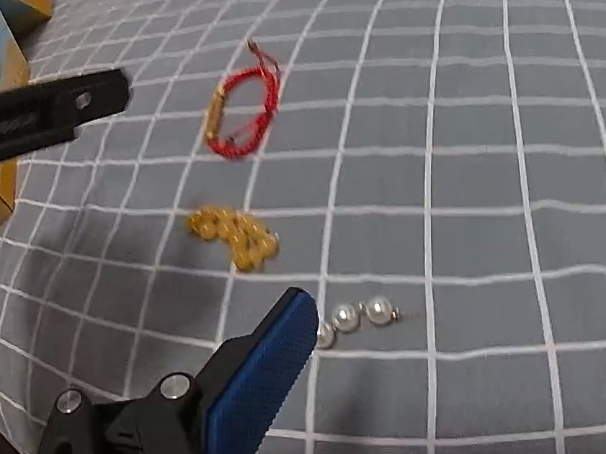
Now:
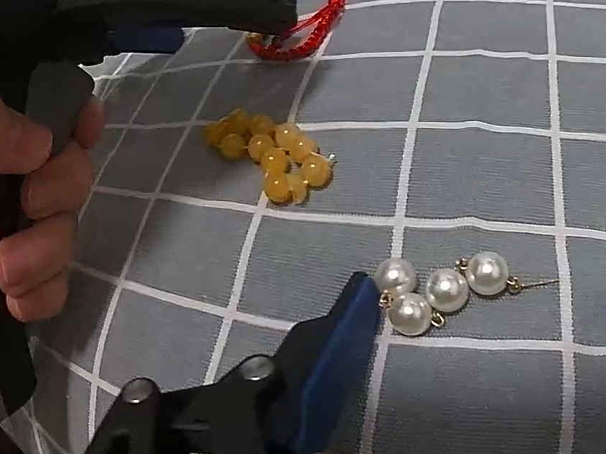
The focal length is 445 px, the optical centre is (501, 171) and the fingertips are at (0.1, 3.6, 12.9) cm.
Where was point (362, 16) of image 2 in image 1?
[292, 118]
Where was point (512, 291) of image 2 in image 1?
[396, 321]
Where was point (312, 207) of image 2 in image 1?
[267, 271]
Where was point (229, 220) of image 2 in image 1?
[212, 283]
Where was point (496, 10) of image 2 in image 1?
[390, 112]
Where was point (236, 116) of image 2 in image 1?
[207, 209]
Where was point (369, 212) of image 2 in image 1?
[303, 272]
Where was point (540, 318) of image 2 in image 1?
[414, 337]
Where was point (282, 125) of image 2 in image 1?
[240, 212]
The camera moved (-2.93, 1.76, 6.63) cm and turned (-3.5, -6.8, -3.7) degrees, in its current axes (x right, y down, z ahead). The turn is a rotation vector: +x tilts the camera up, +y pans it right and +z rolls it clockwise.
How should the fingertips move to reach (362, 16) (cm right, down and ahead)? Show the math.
Same point in image 1: (292, 118)
Lens distortion: too large to triangulate
Depth ≈ 18.4 cm
Right of the camera ≈ -6.2 cm
Down from the camera ≈ -7.0 cm
Offset = (right, down, depth) − fingertips = (-6.2, -7.0, 18.4) − (0.1, 3.6, 12.9) = (-6.3, -10.6, 5.5) cm
Between the fingers? no
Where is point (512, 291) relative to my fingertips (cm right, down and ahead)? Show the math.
Same point in image 1: (396, 321)
Lens distortion: too large to triangulate
Depth ≈ 11.6 cm
Right of the camera = (x − centre x) × depth ÷ focal length = (512 − 501) × 11.6 ÷ 445 = 0.3 cm
Down from the camera = (y − centre y) × depth ÷ focal length = (291 − 171) × 11.6 ÷ 445 = 3.1 cm
Offset = (right, down, depth) − fingertips = (0.3, 3.1, 11.6) − (0.1, 3.6, 12.9) = (0.2, -0.5, -1.3) cm
Between the fingers? yes
